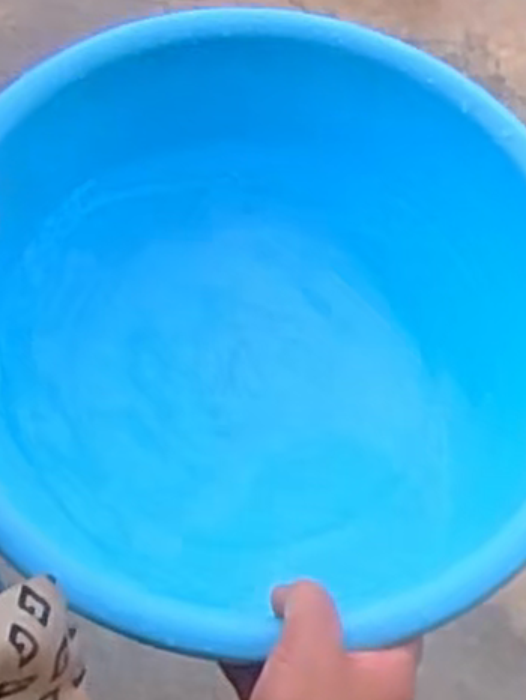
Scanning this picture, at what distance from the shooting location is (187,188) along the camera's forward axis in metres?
0.68

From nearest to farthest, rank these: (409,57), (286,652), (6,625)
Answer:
(6,625) < (286,652) < (409,57)

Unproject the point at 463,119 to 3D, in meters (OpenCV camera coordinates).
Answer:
(0.113, -0.130, 0.635)

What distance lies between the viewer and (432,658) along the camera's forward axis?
151.5 cm

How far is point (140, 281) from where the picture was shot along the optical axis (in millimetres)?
682

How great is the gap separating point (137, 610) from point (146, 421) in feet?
0.67

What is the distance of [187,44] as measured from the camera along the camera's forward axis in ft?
2.08

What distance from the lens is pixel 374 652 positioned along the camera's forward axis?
0.49 meters

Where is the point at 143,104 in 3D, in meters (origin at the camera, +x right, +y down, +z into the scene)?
(-0.069, -0.141, 0.645)

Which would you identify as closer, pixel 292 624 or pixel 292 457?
pixel 292 624

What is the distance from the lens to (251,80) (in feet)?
2.14

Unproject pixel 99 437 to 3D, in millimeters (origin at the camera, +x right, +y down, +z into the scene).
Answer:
(-98, 53, 679)

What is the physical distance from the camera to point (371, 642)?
19.59 inches

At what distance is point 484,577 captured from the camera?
1.671 feet

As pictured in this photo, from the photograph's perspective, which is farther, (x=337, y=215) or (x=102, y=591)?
(x=337, y=215)

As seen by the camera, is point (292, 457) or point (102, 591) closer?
point (102, 591)

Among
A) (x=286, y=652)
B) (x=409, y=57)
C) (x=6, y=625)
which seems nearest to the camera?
(x=6, y=625)

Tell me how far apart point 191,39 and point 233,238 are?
121 millimetres

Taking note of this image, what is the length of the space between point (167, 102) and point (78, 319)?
13.8 cm

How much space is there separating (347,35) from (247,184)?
10.5 cm

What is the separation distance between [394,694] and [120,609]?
0.405 ft

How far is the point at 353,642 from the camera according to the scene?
0.50 m

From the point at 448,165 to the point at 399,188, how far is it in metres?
0.03
